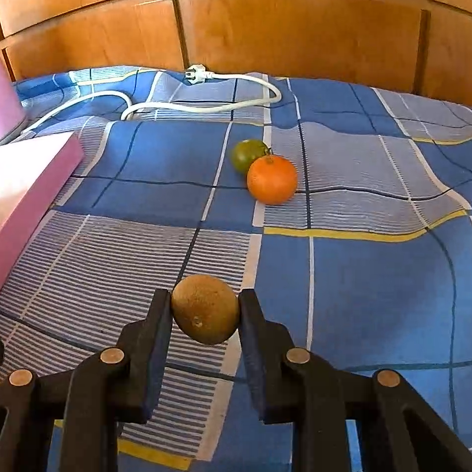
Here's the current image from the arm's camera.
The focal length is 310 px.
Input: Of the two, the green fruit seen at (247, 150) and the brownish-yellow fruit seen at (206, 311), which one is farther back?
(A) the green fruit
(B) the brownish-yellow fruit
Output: (A)
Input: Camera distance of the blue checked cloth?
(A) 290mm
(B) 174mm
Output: (B)
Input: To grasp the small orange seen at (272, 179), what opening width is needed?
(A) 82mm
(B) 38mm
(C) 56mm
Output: (B)
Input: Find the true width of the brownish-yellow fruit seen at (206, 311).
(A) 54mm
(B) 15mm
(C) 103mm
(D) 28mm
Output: (D)
